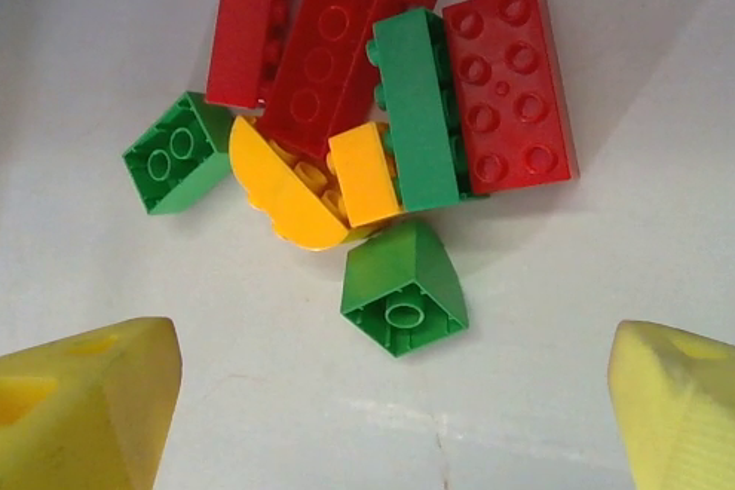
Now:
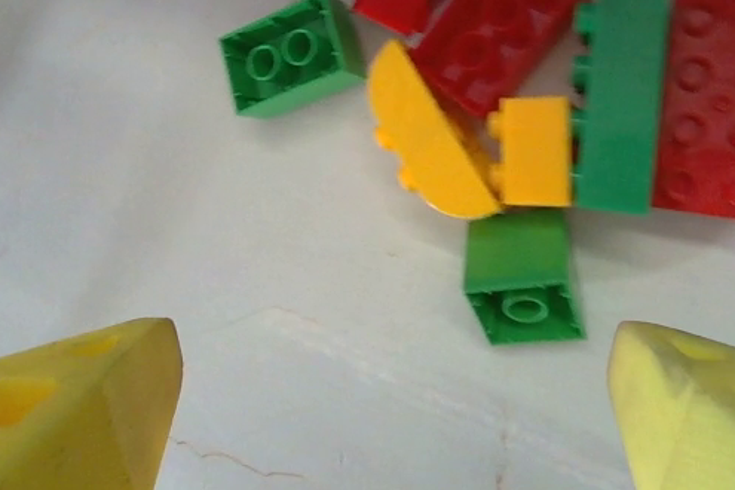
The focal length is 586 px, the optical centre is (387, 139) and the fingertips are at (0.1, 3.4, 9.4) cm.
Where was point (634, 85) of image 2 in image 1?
[421, 94]
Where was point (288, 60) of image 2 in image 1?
[177, 156]
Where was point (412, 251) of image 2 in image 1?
[322, 292]
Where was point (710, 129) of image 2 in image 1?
[499, 113]
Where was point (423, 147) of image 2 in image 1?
[281, 199]
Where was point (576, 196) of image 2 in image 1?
[403, 202]
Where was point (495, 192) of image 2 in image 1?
[344, 219]
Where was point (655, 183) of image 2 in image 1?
[468, 172]
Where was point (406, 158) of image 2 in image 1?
[271, 212]
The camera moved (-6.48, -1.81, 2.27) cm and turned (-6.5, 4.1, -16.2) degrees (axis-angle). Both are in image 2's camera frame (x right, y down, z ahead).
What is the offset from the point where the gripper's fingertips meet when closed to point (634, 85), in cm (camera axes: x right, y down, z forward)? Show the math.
Same point in image 1: (421, 94)
Lens distortion: small
With the camera's turn undone = (421, 94) rotated by (6.5, -4.1, 16.2) degrees = (400, 33)
Disparity in x = 400 - 634 = -234 px
Pixels from centre = 400 - 387 = 13 px
Depth = (focal length · move right - pixels from centre · move ahead) / disparity = (586 · (-6.48) - 13 · 2.27) / (-234) = (-3797.28 - 29.51) / (-234) = -3826.79 / (-234) = 16.4 cm
Right of the camera = (x - centre x) · depth / focal length = (634 - 387) · 16.4 / 586 = 6.9 cm
Down from the camera = (y - centre y) · depth / focal length = (85 - 139) · 16.4 / 586 = -1.5 cm
Offset = (right, down, depth) - fingertips = (6.9, -1.5, 16.4) - (0.1, 3.4, 9.4) = (6.8, -4.9, 7.0) cm
Is that point where the fingertips would close? no
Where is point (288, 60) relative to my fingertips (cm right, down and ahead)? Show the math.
Same point in image 1: (177, 156)
Lens distortion: small
With the camera's turn undone = (177, 156) rotated by (6.5, -4.1, 16.2) degrees = (140, 22)
Disparity in x = 140 - 288 = -148 px
Pixels from centre = 140 - 387 = -247 px
Depth = (focal length · move right - pixels from centre · move ahead) / disparity = (586 · (-6.48) - (-247) · 2.27) / (-148) = (-3797.28 - (-560.69)) / (-148) = -3236.59 / (-148) = 21.9 cm
Right of the camera = (x - centre x) · depth / focal length = (288 - 387) · 21.9 / 586 = -3.7 cm
Down from the camera = (y - centre y) · depth / focal length = (60 - 139) · 21.9 / 586 = -3.0 cm
Offset = (right, down, depth) - fingertips = (-3.7, -3.0, 21.9) - (0.1, 3.4, 9.4) = (-3.8, -6.4, 12.5) cm
Is that point where the fingertips would close? no
